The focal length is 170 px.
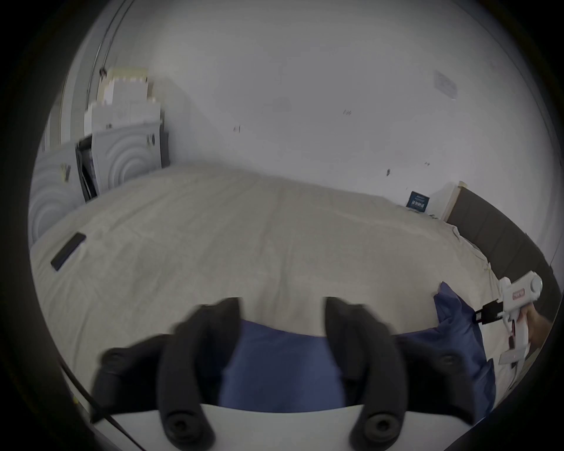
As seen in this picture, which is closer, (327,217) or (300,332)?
(300,332)

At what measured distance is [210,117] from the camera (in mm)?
895

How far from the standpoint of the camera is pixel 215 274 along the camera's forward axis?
0.296 meters

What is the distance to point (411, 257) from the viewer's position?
429 mm

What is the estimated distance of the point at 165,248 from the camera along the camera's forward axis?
321mm

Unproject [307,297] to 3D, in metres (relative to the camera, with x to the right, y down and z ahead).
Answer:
(0.047, 0.131, 0.286)

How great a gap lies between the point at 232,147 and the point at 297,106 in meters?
0.484

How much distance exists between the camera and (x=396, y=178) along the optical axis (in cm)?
87.0

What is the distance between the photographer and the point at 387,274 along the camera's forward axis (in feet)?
1.168

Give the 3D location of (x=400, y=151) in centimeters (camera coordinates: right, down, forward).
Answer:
(72.2, -45.5, 78.7)

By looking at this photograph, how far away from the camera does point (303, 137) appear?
88.2 centimetres

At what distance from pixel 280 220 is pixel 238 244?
0.551 ft

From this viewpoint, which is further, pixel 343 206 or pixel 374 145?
pixel 374 145

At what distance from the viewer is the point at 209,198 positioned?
564 millimetres

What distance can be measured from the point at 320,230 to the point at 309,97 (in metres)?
0.792

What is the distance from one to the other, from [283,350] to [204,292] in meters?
0.163

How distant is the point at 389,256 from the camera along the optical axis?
42.2 centimetres

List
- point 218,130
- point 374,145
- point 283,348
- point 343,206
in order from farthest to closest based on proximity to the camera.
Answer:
point 218,130, point 374,145, point 343,206, point 283,348

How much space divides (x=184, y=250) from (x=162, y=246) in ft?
0.202

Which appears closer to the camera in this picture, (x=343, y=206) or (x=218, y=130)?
(x=343, y=206)

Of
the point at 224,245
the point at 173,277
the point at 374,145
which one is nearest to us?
the point at 173,277

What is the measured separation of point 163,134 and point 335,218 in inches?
54.46

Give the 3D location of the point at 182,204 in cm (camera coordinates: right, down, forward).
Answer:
(-34.1, -7.5, 49.8)
